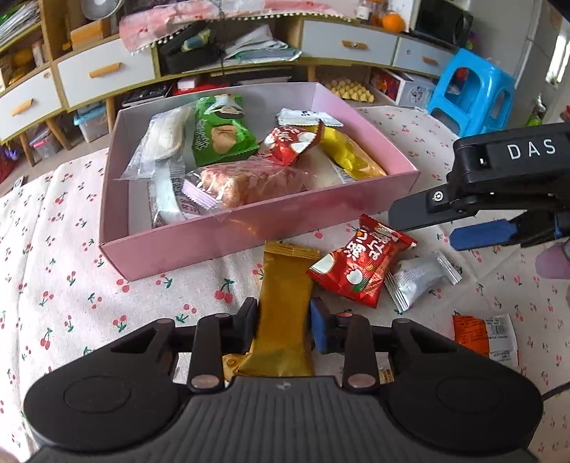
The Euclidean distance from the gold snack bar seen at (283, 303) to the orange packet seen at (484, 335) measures 0.159 m.
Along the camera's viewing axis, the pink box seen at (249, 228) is 0.172 m out.
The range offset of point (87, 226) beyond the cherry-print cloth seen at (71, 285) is 0.033 m.
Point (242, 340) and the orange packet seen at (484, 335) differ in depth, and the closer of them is point (242, 340).
